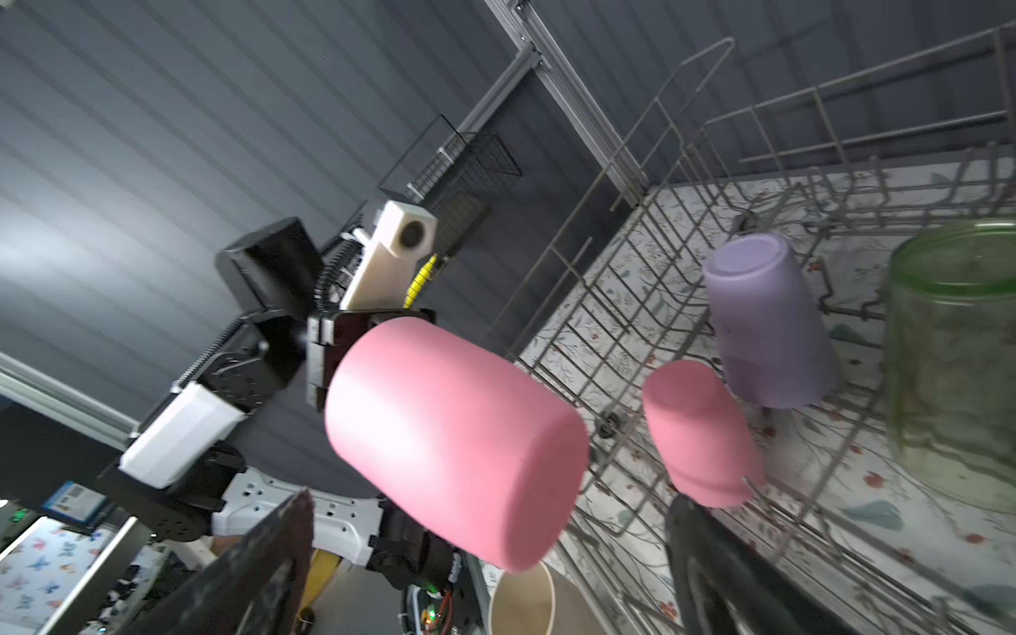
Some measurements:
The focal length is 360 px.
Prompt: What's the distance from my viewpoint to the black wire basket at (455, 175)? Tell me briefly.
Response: The camera is 0.711 m from the black wire basket at (455, 175).

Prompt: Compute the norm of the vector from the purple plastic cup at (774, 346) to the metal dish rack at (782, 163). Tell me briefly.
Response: Roughly 0.435 m in a straight line.

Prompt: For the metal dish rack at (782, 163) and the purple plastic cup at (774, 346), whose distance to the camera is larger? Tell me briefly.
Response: The metal dish rack is deeper.

